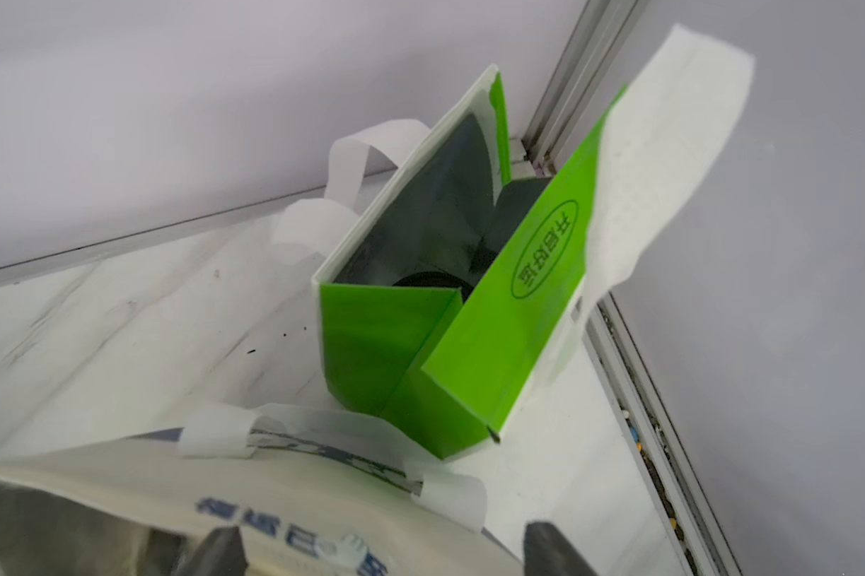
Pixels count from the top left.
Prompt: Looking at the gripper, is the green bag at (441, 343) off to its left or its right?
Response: right

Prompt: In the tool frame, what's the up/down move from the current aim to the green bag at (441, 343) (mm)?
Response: up: 5 mm

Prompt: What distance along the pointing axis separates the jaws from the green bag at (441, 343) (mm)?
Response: approx. 63 mm

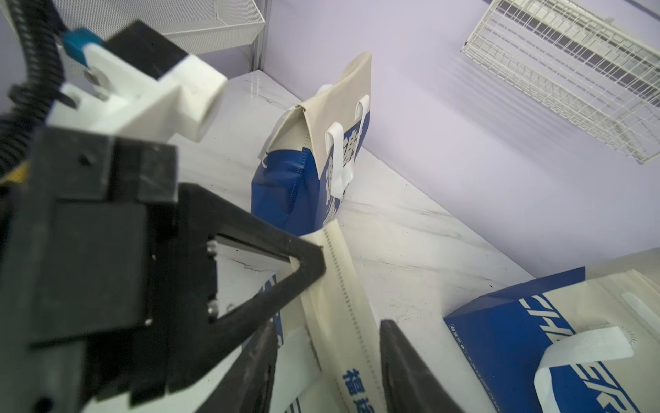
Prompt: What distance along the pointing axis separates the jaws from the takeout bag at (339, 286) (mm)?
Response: approx. 32 mm

